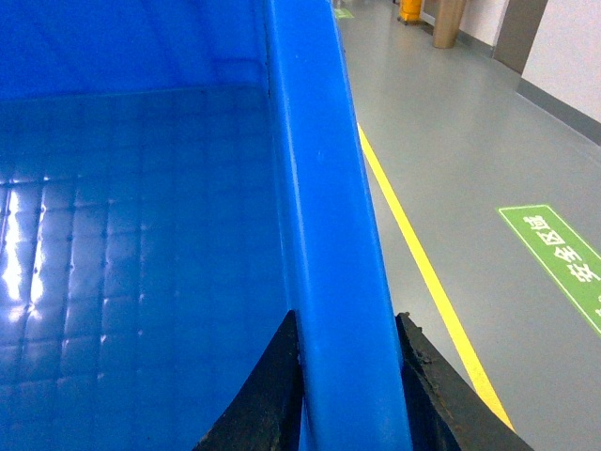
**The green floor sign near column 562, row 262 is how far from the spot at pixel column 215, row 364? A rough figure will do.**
170 centimetres

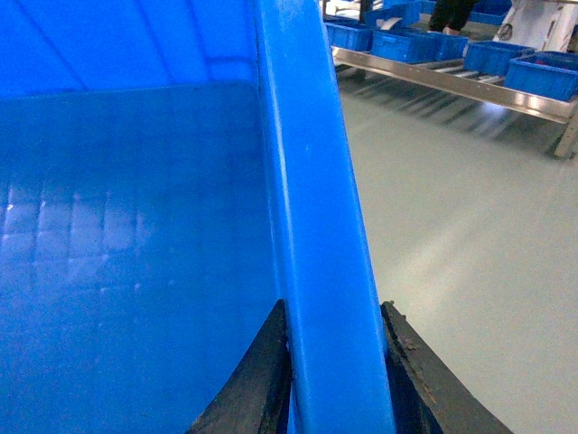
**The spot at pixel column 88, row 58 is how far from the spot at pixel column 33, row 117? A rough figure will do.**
6 centimetres

